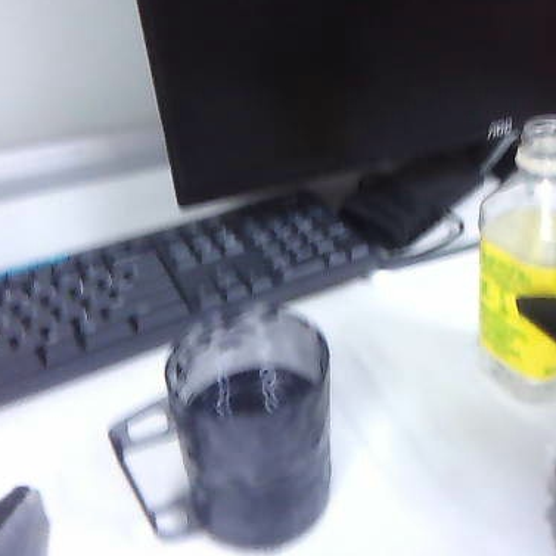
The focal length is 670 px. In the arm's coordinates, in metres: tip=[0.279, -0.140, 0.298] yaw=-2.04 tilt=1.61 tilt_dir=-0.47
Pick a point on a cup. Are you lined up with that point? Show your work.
Cup: at (272, 431)
Spot straight below the gripper: below the picture
Error right in the picture ≈ -0.033 m
Error up in the picture ≈ 0.154 m
Picture right, in the arm's axes = (cos(yaw), sin(yaw)) = (cos(-2.04), sin(-2.04)) = (-0.452, -0.892)
Picture up, in the arm's axes = (-sin(yaw), cos(yaw)) = (0.892, -0.452)
Move = error right * picture right + error up * picture up = -0.033 * (-0.452, -0.892) + 0.154 * (0.892, -0.452) = (0.152, -0.040) m
New position = tip + move = (0.279, -0.140) + (0.152, -0.040) = (0.431, -0.180) m
Length of the move = sqrt(0.152^2 + (-0.040)^2) = 0.157 m
Lined up (within 0.02 m)? 0.157 >= 0.02, so no
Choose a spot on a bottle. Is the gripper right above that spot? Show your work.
Bottle: at (543, 221)
Spot straight below the gripper: below the picture
Error right in the picture ≈ 0.102 m
Error up in the picture ≈ 0.248 m
Picture right, in the arm's axes = (cos(yaw), sin(yaw)) = (cos(-2.04), sin(-2.04)) = (-0.452, -0.892)
Picture up, in the arm's axes = (-sin(yaw), cos(yaw)) = (0.892, -0.452)
Move = error right * picture right + error up * picture up = 0.102 * (-0.452, -0.892) + 0.248 * (0.892, -0.452) = (0.175, -0.203) m
New position = tip + move = (0.279, -0.140) + (0.175, -0.203) = (0.454, -0.343) m
Length of the move = sqrt(0.175^2 + (-0.203)^2) = 0.268 m
Lined up (within 0.02 m)? 0.268 >= 0.02, so no
